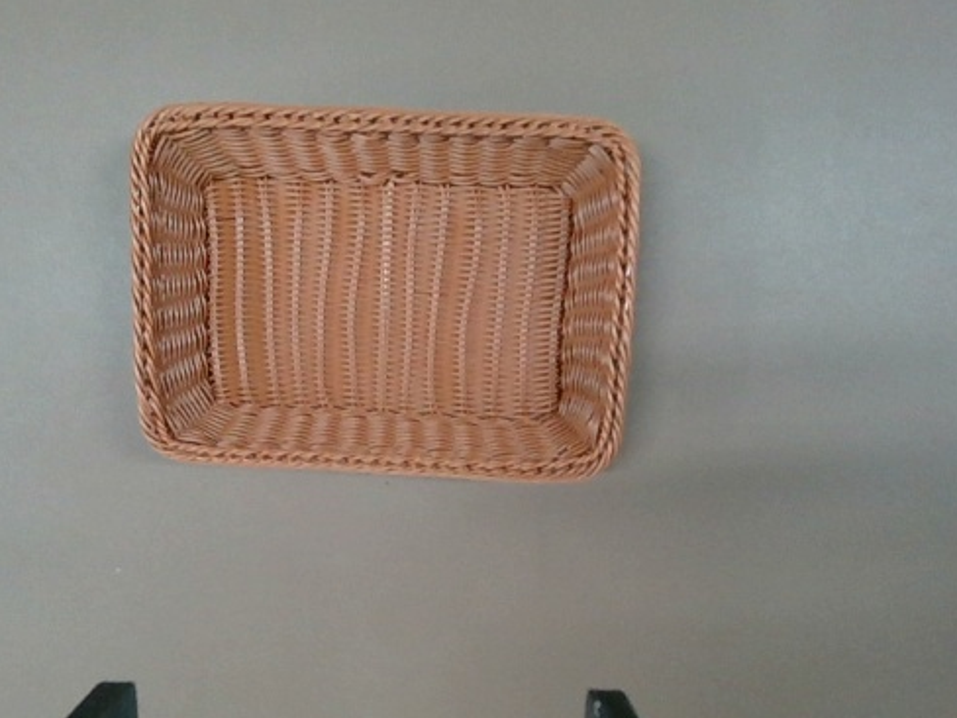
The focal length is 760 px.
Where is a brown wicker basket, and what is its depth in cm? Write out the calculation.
Location: (379, 289)
Edges: (133, 282), (633, 301)
Span in pixels = √((633 - 133)² + (301 - 282)²) = 500 px
Actual span ≈ 34.5 cm
Distance from the camera = focal length · actual span / span in pixels = 760 · 34.5 / 500 = 52.4 cm
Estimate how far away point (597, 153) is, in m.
0.51
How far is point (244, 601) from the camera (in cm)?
63.1
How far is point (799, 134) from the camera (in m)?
0.55
